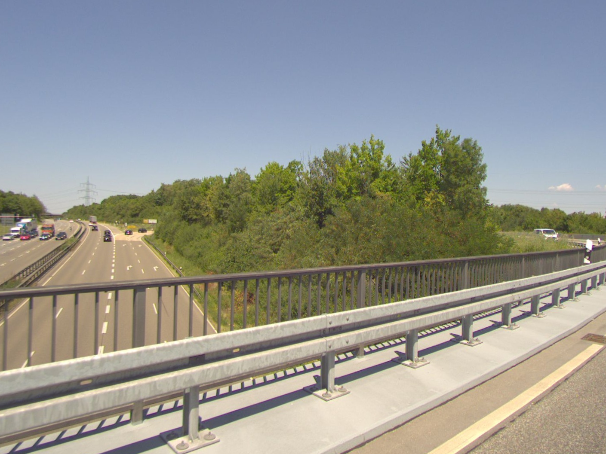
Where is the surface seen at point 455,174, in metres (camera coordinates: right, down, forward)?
(10.71, -3.57, 30.31)

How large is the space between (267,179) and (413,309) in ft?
133

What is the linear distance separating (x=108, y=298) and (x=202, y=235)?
109 ft

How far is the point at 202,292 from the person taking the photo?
155 ft

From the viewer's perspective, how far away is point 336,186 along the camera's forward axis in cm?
4905

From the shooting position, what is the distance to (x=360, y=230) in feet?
109

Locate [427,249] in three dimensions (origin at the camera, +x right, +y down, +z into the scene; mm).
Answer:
(7664, 1320, 26419)

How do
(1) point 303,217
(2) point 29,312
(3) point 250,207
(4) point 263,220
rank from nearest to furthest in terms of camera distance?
(2) point 29,312
(1) point 303,217
(4) point 263,220
(3) point 250,207

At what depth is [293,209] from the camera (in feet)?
154

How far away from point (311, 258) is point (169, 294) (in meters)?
17.9

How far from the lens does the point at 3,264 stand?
5832cm

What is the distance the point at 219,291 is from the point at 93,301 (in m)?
11.8

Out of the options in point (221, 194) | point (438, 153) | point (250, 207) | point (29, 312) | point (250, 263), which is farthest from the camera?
point (221, 194)

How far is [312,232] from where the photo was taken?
39.5 m

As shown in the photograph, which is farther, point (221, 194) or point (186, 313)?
point (221, 194)

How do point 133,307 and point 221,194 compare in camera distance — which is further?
point 221,194

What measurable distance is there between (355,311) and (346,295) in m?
1.67

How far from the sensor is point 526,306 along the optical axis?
8.02m

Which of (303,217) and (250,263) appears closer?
(303,217)

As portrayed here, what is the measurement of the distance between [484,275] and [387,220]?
27373 mm

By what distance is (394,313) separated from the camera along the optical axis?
1014 inches

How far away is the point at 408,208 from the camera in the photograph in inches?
1382

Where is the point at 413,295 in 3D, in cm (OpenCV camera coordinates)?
(698, 420, 2726)
